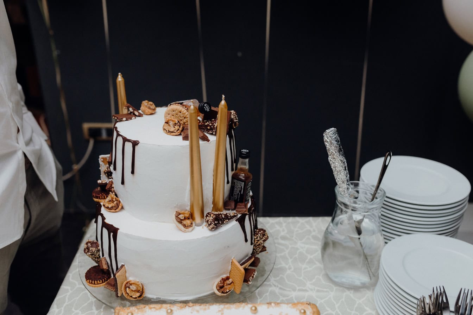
Q: How long is the glass bottle at pixel (354,237) from one end to the other? Roughly is fine. Write numbers in words.
A: eighteen centimetres
Q: Okay, and how long is the white plate at pixel (418,181)? Roughly is fine. Write numbers in words.
A: twenty-one centimetres
Q: Quick one: is the white frosted cake at pixel (155,223) under 45 centimetres wide?
A: yes
Q: How long is the gold taper candle at pixel (195,168) at its longest point? Roughly is fine. Write numbers in words.
A: nineteen centimetres
